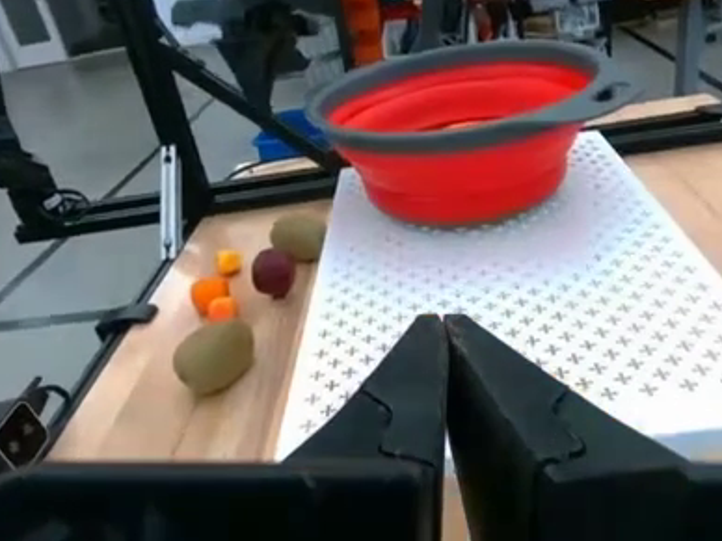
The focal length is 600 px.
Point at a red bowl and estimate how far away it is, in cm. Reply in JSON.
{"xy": [434, 147], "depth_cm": 32.5}
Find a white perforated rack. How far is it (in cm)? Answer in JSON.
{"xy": [583, 277], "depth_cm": 32.4}
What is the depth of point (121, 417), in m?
0.495
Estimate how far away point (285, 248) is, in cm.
66.2
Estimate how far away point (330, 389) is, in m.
0.282
